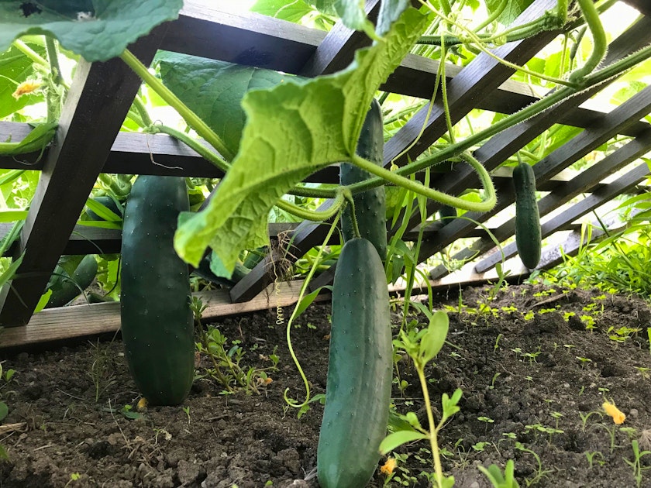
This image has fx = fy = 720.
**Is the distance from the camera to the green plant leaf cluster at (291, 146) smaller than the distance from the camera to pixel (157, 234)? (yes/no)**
Yes.

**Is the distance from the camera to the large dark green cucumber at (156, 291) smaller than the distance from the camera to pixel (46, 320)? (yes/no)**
Yes.

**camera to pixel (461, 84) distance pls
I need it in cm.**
About 70.7 cm.

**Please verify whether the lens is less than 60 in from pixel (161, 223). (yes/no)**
Yes.

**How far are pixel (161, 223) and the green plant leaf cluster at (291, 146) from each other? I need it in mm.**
About 314 mm.

